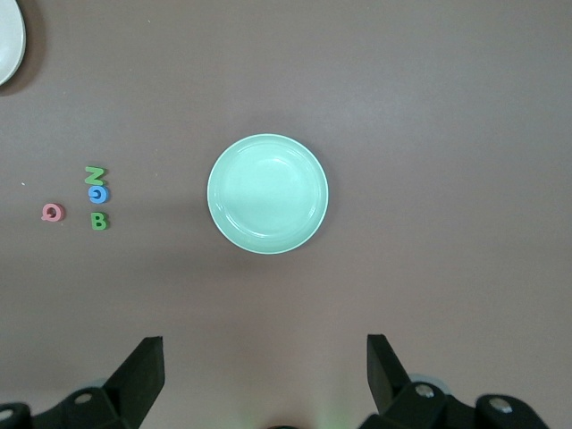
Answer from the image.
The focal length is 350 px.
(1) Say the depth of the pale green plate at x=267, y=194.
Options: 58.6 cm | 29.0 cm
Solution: 58.6 cm
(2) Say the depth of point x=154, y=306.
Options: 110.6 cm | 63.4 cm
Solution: 63.4 cm
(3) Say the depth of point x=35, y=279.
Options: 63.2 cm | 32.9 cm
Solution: 63.2 cm
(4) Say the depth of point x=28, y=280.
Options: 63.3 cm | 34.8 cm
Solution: 63.3 cm
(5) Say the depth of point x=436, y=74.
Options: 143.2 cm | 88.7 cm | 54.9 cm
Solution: 54.9 cm
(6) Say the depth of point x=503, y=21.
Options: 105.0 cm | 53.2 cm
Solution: 53.2 cm
